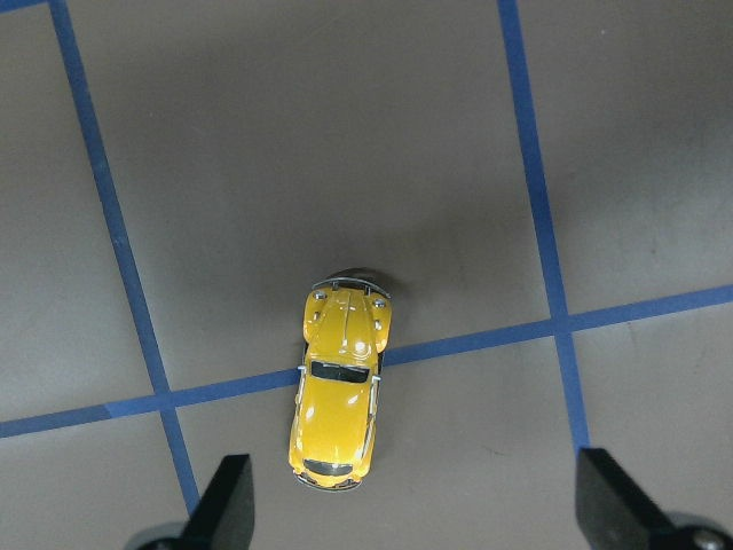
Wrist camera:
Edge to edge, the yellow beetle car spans 4 centimeters.
